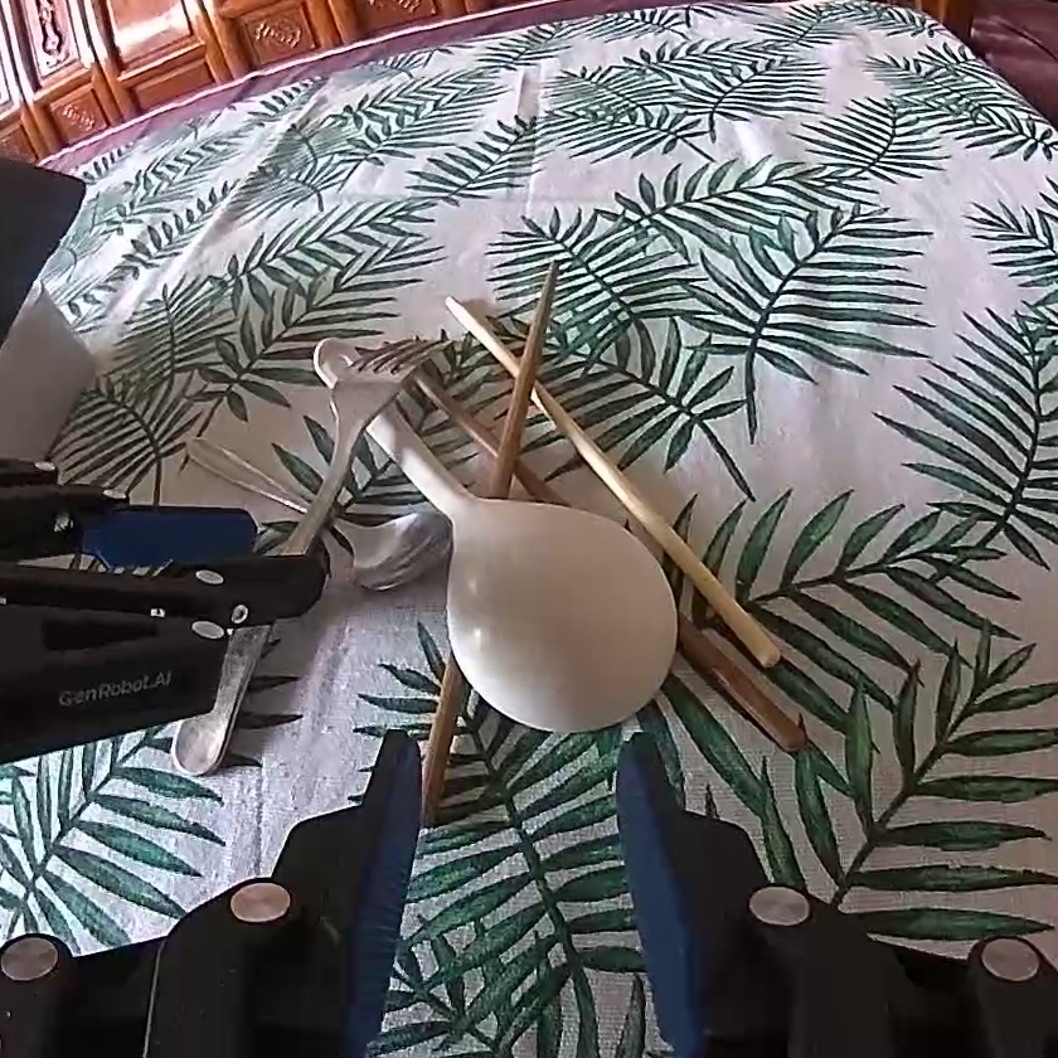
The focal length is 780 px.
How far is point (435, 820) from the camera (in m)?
0.17
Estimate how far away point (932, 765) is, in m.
0.15
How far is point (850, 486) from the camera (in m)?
0.20
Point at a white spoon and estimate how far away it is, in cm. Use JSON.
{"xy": [561, 611], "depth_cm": 17.8}
